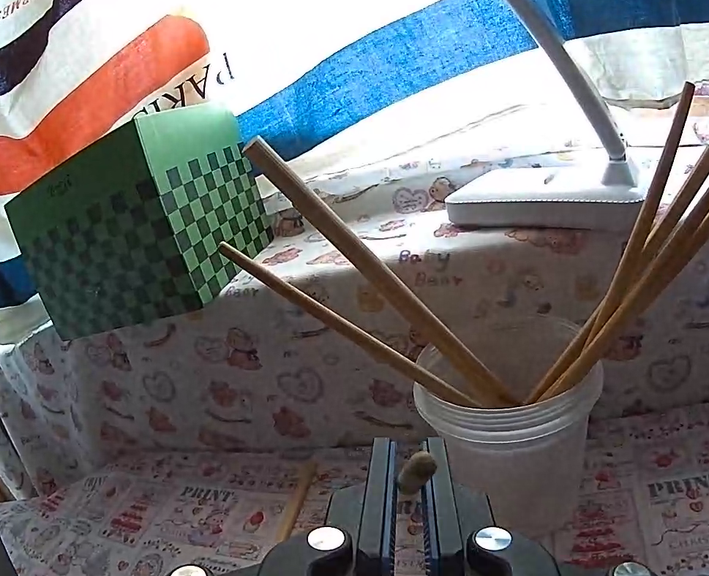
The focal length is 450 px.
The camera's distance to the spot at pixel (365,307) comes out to 281 millimetres.
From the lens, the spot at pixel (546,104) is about 301 millimetres away.
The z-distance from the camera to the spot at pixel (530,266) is 248 millimetres.
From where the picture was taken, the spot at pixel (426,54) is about 318 millimetres away.
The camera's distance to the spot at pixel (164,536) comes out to 287 millimetres.
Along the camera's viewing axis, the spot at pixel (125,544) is 284 millimetres out.
